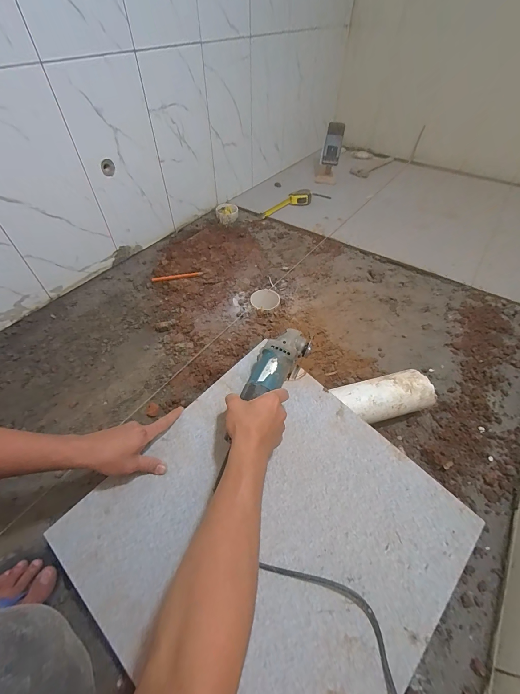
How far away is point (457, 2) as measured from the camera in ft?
4.060

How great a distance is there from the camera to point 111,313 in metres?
0.902

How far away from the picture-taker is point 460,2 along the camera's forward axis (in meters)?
1.235

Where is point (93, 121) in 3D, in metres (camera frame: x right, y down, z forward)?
(-0.435, -0.588, 0.780)

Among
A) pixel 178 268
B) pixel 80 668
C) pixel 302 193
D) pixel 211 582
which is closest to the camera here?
pixel 80 668

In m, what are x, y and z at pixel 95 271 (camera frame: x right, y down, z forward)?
(-0.540, -0.247, 0.983)

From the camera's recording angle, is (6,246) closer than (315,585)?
No

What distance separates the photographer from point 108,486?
0.493 m

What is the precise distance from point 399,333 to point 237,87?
109.4 cm

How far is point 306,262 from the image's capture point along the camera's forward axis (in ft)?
3.404

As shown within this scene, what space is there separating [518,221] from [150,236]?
1444mm

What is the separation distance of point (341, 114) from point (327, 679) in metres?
2.088

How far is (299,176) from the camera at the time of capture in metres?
1.466

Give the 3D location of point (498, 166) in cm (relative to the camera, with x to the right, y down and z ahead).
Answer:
(122.4, -92.3, 153.0)

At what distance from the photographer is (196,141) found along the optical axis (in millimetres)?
1037

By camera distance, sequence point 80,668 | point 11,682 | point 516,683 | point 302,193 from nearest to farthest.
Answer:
point 11,682 < point 80,668 < point 516,683 < point 302,193

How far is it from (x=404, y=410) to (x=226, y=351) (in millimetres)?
440

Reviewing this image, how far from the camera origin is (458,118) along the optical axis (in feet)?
4.884

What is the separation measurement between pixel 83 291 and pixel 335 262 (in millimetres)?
846

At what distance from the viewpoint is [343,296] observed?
944 millimetres

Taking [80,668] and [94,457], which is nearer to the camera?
[80,668]

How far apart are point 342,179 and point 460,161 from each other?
0.663m
